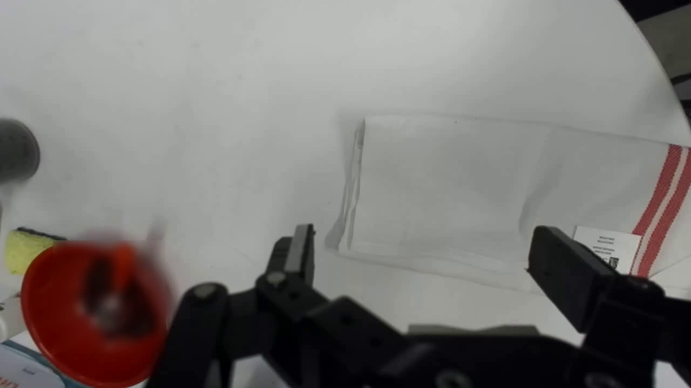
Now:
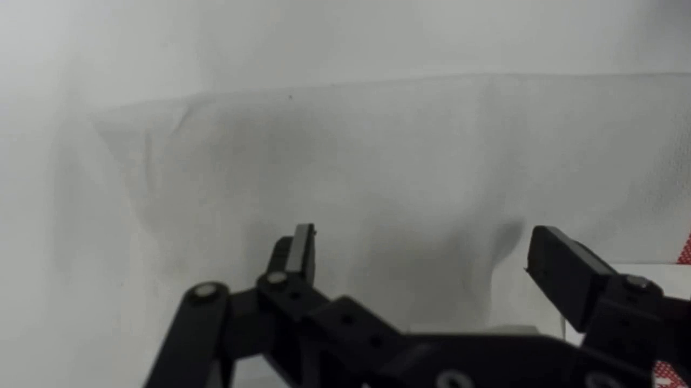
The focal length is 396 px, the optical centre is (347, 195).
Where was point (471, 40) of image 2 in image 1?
[554, 110]
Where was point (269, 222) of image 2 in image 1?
[428, 187]
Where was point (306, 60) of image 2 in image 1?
[465, 106]
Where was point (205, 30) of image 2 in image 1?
[415, 83]
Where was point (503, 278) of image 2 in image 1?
hidden
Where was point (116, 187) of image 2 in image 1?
[345, 156]
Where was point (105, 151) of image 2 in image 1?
[344, 136]
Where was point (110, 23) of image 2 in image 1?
[364, 71]
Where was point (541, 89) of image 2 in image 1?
[585, 141]
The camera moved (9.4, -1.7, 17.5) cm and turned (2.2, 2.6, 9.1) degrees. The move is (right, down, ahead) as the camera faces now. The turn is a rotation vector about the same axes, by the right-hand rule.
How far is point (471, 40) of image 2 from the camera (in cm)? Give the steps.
Same point in image 1: (554, 110)
Lens distortion: small
Without the rotation = (554, 110) rotated by (-2.2, -2.6, -9.1) degrees = (516, 98)
Shift in y = 98 - 40 = 58 px
Pixels from centre = 98 - 195 = -97 px
Depth = (focal length * move down - pixels from centre * move ahead) / shift = (396 * (-1.7) - (-97) * 17.5) / 58 = (-673.2 - (-1697.5)) / 58 = 1024.3 / 58 = 17.7 cm
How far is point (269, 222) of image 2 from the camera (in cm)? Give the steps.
Same point in image 1: (428, 187)
Lens distortion: small
Without the rotation = (428, 187) rotated by (-2.2, -2.6, -9.1) degrees = (408, 191)
Shift in x = 408 - 269 = 139 px
Pixels from centre = 408 - 347 = 61 px
Depth = (focal length * move right - pixels from centre * move ahead) / shift = (396 * 9.4 - 61 * 17.5) / 139 = (3722.4 - 1067.5) / 139 = 2654.9 / 139 = 19.1 cm
